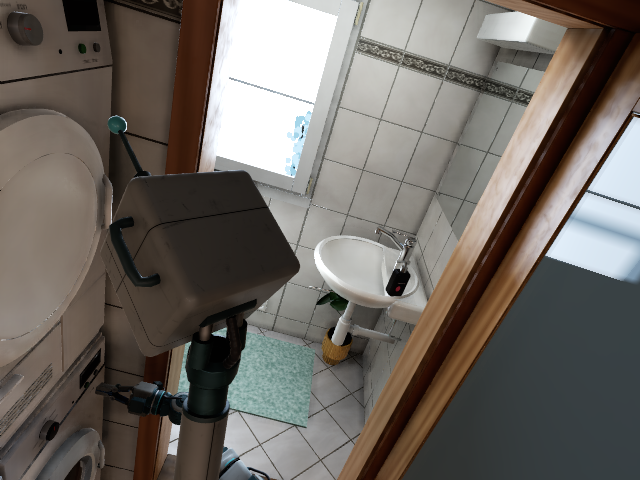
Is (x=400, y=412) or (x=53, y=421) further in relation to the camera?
(x=400, y=412)

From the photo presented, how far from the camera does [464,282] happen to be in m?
1.030

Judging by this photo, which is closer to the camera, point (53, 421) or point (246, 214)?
point (246, 214)

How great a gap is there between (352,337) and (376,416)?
3.559 ft

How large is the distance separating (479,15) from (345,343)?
1717 mm

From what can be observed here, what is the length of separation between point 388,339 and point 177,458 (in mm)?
1635

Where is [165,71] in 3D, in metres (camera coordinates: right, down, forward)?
(-0.321, -0.350, 0.842)

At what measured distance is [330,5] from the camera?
1659mm

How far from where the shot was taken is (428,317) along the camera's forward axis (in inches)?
47.09

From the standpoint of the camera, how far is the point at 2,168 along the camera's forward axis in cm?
53.5

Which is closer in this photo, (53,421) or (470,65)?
(53,421)

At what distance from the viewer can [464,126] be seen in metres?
1.870

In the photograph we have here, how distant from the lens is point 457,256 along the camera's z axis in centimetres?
111.4

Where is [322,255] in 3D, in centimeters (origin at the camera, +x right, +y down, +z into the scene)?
(1.1, 7.1, 184.8)

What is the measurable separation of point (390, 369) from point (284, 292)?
2.486 ft

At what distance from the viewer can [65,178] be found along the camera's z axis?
68.0 centimetres

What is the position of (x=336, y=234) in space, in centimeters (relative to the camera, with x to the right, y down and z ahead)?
(8.8, -2.9, 217.1)

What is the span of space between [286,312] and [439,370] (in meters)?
1.417

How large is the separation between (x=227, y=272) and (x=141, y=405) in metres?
0.896

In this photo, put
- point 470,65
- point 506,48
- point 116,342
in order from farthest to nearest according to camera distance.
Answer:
point 470,65 > point 506,48 > point 116,342

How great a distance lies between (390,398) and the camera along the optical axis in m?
1.321

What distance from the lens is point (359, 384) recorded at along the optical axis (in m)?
2.329

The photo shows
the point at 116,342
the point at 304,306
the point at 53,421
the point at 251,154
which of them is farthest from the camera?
the point at 251,154
